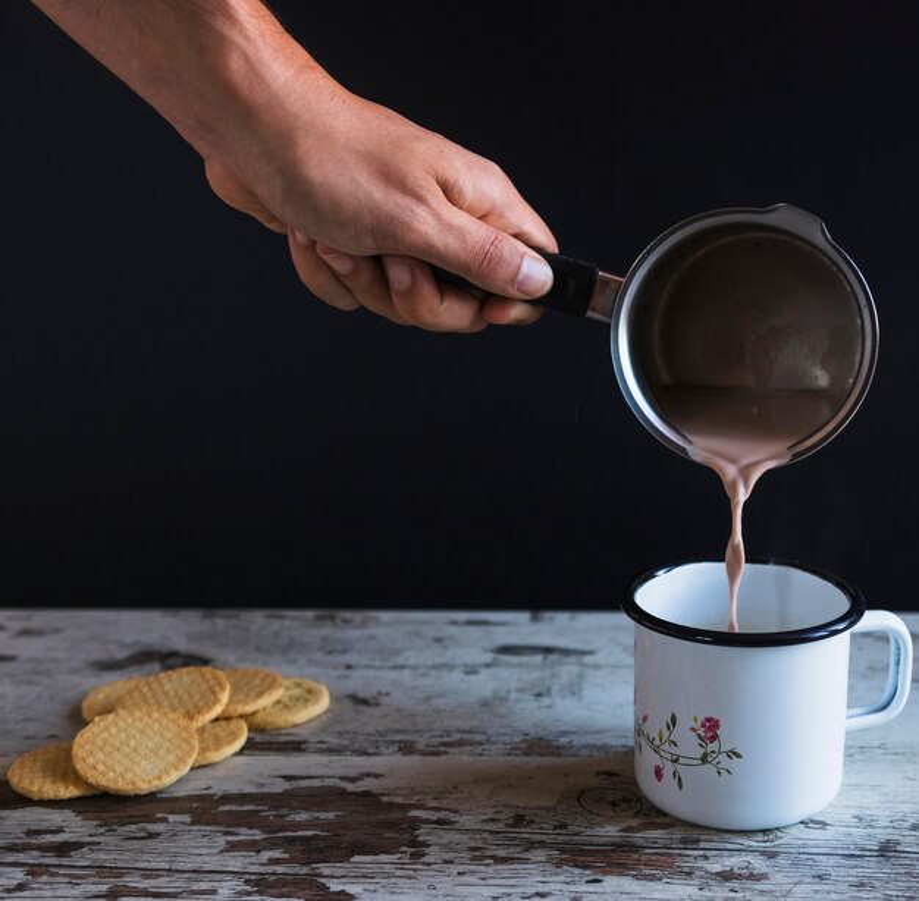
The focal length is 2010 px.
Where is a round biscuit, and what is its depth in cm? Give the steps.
Location: (135, 750)
Edge pixels: (74, 759), (197, 741)
Size in the image = sqrt((197 - 74)^2 + (759 - 741)^2) = 124 px
Real size: about 5.0 cm
Distance from the camera = focal length * real size / size in the image = 2010 * 5.0 / 124 = 81.0 cm
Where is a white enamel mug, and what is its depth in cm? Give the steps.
Location: (752, 690)
Edge pixels: (678, 816), (819, 573)
Size in the image = sqrt((819 - 678)^2 + (816 - 573)^2) = 281 px
Real size: about 10.6 cm
Distance from the camera = focal length * real size / size in the image = 2010 * 10.6 / 281 = 75.8 cm
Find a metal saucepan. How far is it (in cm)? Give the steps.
Location: (733, 319)
Edge pixels: (438, 275), (874, 336)
Size in the image = sqrt((874 - 438)^2 + (336 - 275)^2) = 440 px
Real size: about 17.3 cm
Distance from the camera = focal length * real size / size in the image = 2010 * 17.3 / 440 = 79.0 cm
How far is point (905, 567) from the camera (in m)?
1.059
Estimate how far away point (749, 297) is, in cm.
79.1
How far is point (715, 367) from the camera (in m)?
0.804
